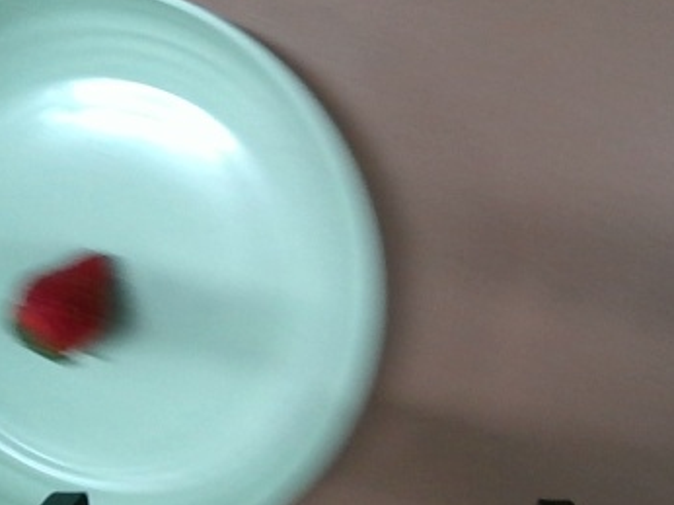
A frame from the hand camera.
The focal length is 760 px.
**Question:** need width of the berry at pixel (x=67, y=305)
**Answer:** 1.5 inches

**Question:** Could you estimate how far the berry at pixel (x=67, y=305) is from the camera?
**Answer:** 9.8 inches

